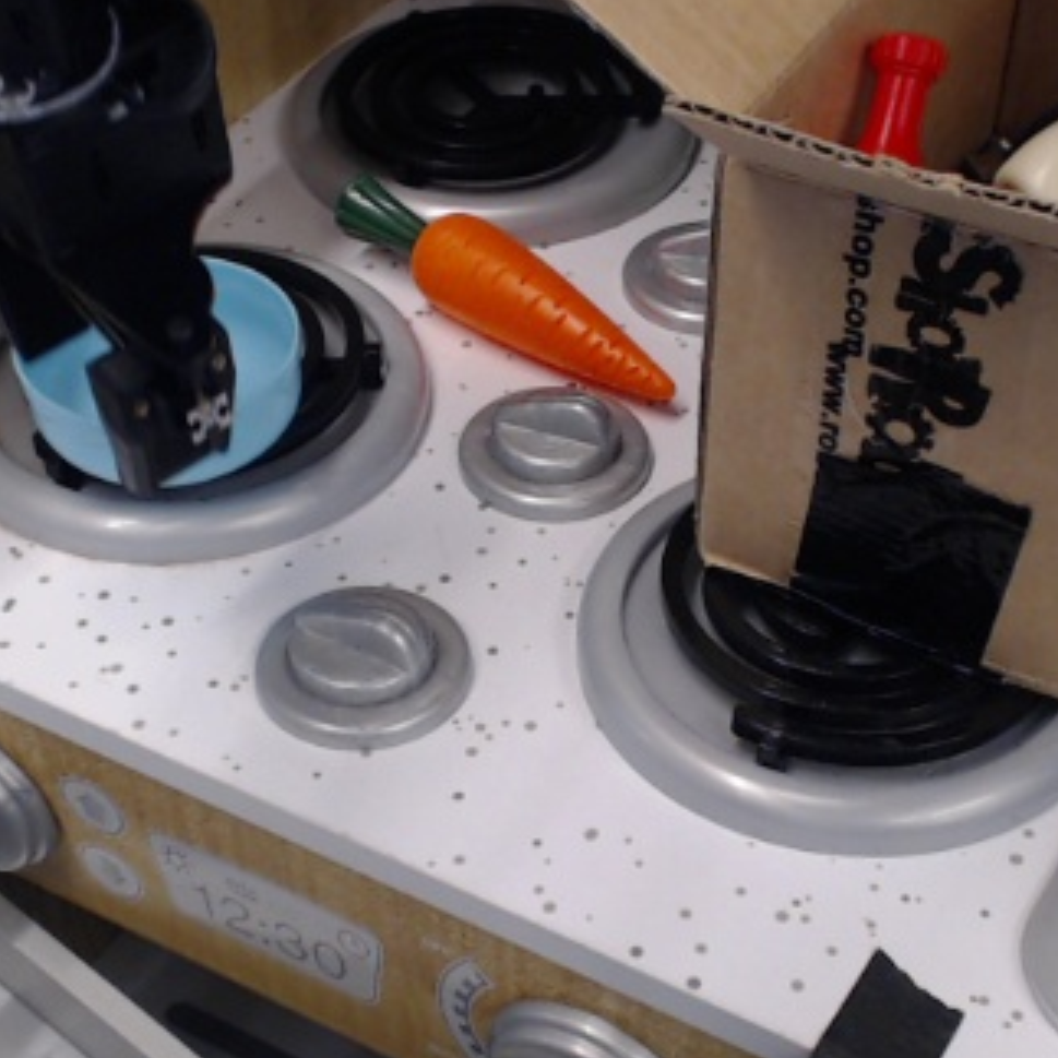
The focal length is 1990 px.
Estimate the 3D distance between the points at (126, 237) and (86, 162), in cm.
2.3
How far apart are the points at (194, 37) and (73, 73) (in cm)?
2.8
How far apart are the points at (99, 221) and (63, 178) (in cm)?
1.7
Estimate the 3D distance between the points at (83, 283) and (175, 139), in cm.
3.6
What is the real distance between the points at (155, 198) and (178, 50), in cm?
3.7
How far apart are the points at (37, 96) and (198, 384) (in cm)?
6.8
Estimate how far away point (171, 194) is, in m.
0.43
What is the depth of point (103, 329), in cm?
44.1
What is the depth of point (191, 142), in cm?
41.8
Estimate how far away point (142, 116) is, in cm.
40.3
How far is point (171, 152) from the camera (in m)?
0.42
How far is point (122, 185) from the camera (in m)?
0.41
